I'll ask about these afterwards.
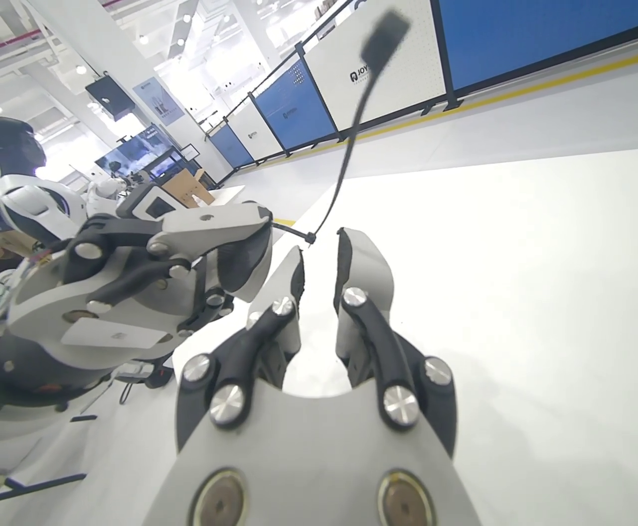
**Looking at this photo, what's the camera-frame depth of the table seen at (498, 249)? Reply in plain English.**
The z-distance from the camera to the table seen at (498, 249) is 26.8 cm.

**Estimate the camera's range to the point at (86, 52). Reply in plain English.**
Measured from the camera, the point at (86, 52) is 361.1 cm away.

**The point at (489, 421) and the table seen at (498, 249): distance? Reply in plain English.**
The straight-line distance between the point at (489, 421) and the table seen at (498, 249) is 18.2 cm.

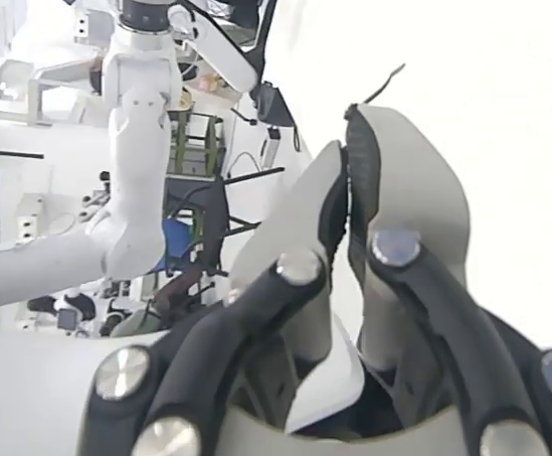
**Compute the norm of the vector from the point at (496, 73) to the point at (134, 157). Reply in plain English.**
Measured point to point, the point at (496, 73) and the point at (134, 157) are 55.1 cm apart.

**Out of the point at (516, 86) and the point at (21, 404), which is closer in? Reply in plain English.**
Of the point at (516, 86) and the point at (21, 404), the lower depth value goes to the point at (516, 86).

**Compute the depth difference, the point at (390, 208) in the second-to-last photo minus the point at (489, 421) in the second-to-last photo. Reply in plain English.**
The depth of the point at (390, 208) in the second-to-last photo exceeds that of the point at (489, 421) in the second-to-last photo by 25.1 cm.

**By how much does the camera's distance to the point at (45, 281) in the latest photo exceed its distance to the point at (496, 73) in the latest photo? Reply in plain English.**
Along the depth axis, the point at (45, 281) in the latest photo lies beyond the point at (496, 73) in the latest photo by 51.8 cm.

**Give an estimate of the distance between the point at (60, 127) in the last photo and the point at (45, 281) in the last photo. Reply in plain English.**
A straight line from the point at (60, 127) in the last photo to the point at (45, 281) in the last photo would be 516.1 cm long.

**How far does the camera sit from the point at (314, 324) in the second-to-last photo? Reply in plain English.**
The depth at the point at (314, 324) in the second-to-last photo is 32.9 cm.

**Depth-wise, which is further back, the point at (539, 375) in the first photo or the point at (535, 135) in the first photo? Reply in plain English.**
Comparing the point at (535, 135) in the first photo and the point at (539, 375) in the first photo, the more distant object is the point at (535, 135) in the first photo.

